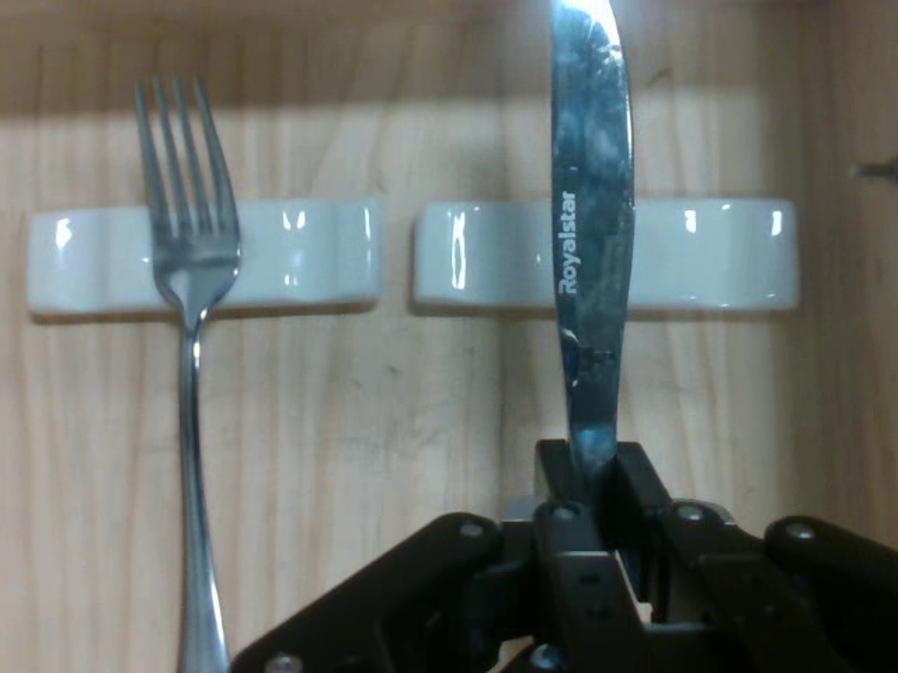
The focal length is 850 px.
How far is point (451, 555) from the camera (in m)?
0.125
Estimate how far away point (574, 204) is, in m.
0.167
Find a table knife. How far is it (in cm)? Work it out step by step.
Location: (592, 267)
Edge pixels: (553, 258), (632, 258)
Size in pixels = 632 - 553 = 79 px
Physical size ≈ 1.5 cm
Distance from the camera = focal length * physical size / size in pixels = 850 * 1.5 / 79 = 16.1 cm
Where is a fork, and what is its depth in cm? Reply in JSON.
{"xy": [190, 349], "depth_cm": 27.2}
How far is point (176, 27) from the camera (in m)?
0.288
